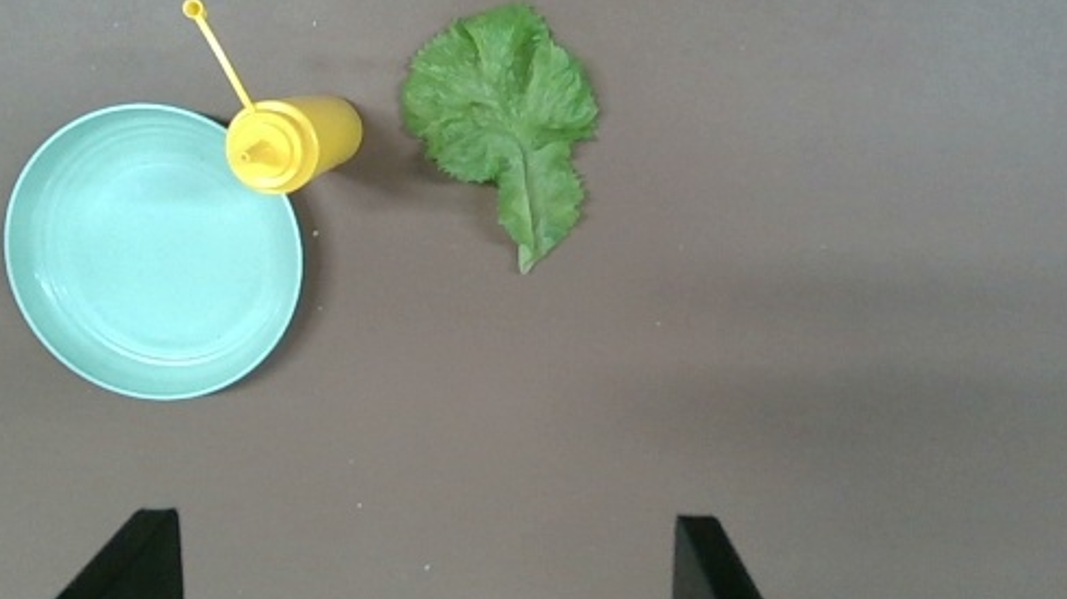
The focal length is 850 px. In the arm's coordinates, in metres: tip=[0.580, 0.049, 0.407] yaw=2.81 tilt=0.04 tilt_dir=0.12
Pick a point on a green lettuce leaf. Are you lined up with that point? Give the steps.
Green lettuce leaf: at (497, 99)
Where the gripper would land: (490, 235)
Offset right in the picture ≈ 0.007 m
Offset up in the picture ≈ 0.091 m
Picture right, in the arm's axes = (cos(yaw), sin(yaw)) = (cos(2.81), sin(2.81)) = (-0.946, 0.326)
Picture up, in the arm's axes = (-sin(yaw), cos(yaw)) = (-0.326, -0.946)
Move = offset right × picture right + offset up × picture up = 0.007 × (-0.946, 0.326) + 0.091 × (-0.326, -0.946) = (-0.036, -0.084) m
New position = tip + move = (0.580, 0.049) + (-0.036, -0.084) = (0.544, -0.035) m
Length of the move = √((-0.036)² + (-0.084)²) = 0.091 m
Lined up (within 0.02 m)? 0.091 ≥ 0.02, so no
